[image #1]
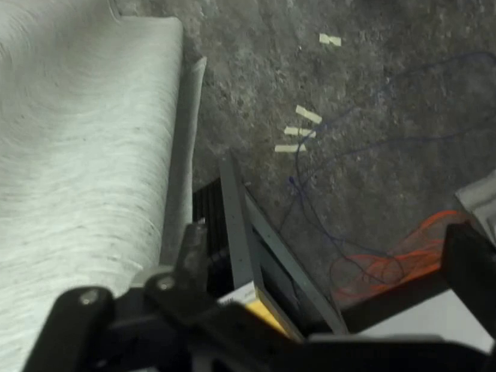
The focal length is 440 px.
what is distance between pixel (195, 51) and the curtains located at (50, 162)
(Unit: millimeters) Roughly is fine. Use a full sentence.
A string stretched from pixel (195, 51) to the curtains located at (50, 162) would measure 1020 mm.
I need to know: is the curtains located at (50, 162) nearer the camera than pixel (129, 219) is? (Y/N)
N
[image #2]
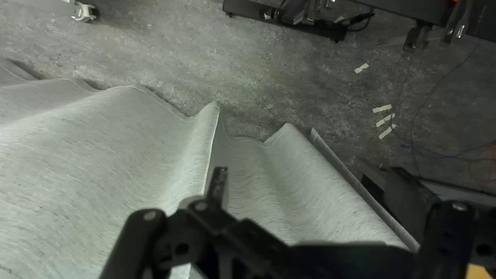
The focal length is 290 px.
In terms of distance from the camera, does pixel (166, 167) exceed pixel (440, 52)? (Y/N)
N
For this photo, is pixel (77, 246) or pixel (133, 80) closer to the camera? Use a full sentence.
The nearer to the camera, of pixel (77, 246) and pixel (133, 80), is pixel (77, 246).
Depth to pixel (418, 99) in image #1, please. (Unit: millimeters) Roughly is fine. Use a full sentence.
In camera coordinates, pixel (418, 99) in image #1 has a depth of 1516 mm.
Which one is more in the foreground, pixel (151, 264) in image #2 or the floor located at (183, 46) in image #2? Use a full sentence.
When pixel (151, 264) in image #2 and the floor located at (183, 46) in image #2 are compared by distance to the camera, the closer is pixel (151, 264) in image #2.
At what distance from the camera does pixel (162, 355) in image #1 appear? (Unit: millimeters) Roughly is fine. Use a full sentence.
From the lens, pixel (162, 355) in image #1 is about 117 mm away.
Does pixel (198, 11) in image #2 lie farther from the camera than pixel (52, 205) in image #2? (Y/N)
Y
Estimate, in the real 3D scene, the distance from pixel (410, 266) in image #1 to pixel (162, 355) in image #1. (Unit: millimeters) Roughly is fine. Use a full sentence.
The 3D distance between pixel (410, 266) in image #1 and pixel (162, 355) in image #1 comes to 1824 mm.
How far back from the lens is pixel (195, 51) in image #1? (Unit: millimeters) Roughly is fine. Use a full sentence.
In camera coordinates, pixel (195, 51) in image #1 has a depth of 1388 mm.
